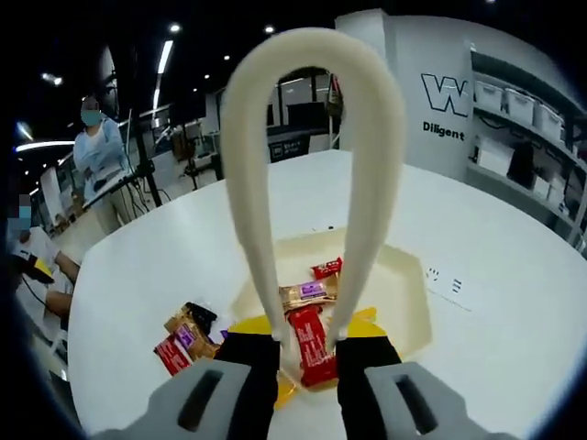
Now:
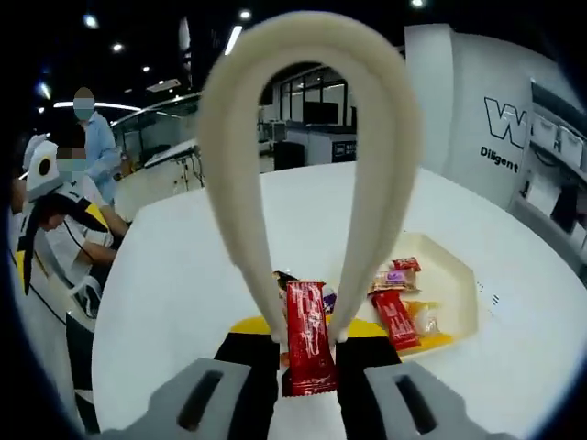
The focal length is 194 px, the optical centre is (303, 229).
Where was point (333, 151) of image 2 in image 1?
[271, 153]
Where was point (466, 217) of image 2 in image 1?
[409, 196]
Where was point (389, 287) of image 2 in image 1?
[307, 302]
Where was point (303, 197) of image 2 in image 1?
[224, 211]
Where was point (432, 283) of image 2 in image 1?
[368, 285]
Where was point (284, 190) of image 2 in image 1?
[207, 206]
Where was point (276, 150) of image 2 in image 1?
[216, 162]
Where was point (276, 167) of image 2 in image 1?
[218, 177]
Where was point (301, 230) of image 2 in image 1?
[218, 249]
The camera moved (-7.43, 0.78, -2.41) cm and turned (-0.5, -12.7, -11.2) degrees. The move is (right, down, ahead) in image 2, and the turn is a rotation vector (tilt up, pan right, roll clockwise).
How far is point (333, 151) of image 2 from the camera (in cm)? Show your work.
Same point in image 1: (271, 153)
Lens distortion: small
With the camera's turn undone = (271, 153) rotated by (0.5, 12.7, 11.2) degrees = (330, 151)
Shift in x = 330 − 333 = -3 px, too small to triangulate
Depth by eye ≈ 202.2 cm
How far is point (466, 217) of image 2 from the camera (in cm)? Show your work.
Same point in image 1: (409, 196)
Lens distortion: too large to triangulate
Depth by eye ≈ 40.0 cm
